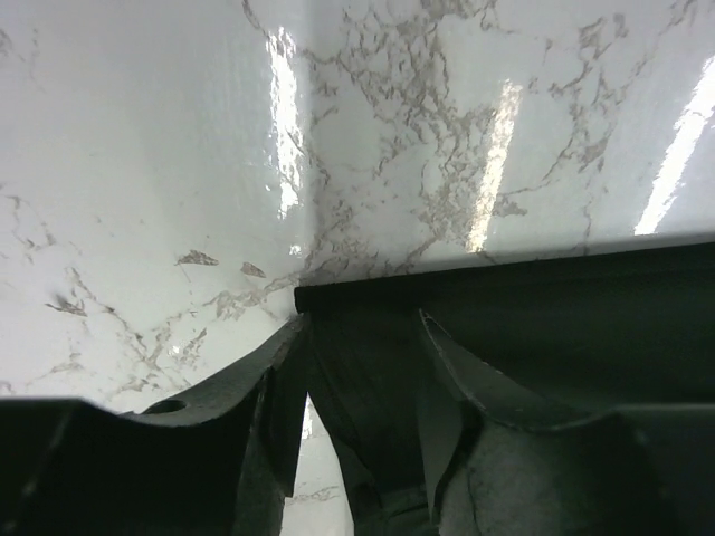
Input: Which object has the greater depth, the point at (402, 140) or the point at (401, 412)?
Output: The point at (401, 412).
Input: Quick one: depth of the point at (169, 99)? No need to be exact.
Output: Roughly 5 inches.
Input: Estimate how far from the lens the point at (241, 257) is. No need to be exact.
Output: Roughly 6 inches.
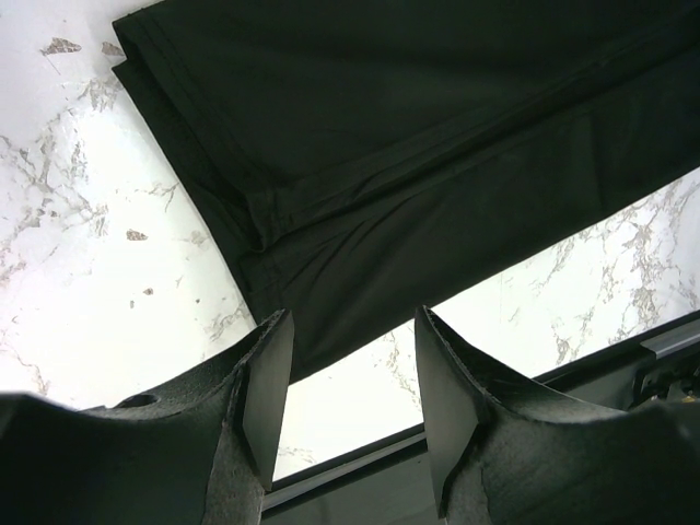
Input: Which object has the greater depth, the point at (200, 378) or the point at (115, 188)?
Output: The point at (115, 188).
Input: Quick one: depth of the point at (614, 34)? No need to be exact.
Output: Roughly 11 inches.
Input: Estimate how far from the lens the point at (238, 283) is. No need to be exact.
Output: Roughly 10 inches.
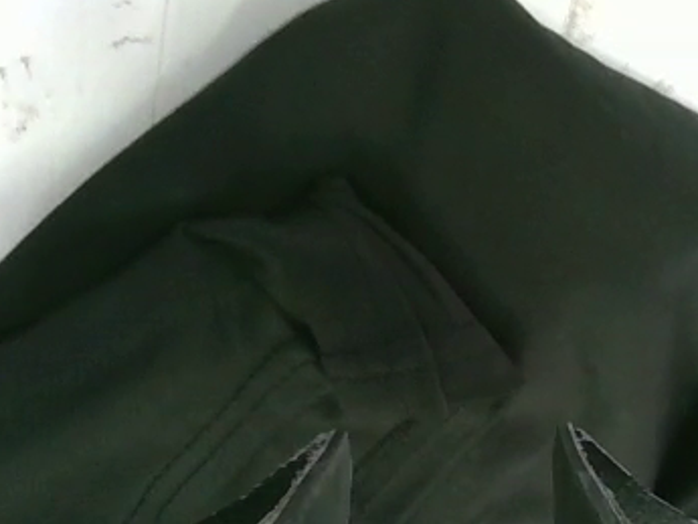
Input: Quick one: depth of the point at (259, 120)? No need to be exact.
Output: Roughly 6 inches.
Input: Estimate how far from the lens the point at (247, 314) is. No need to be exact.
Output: Roughly 7 inches.
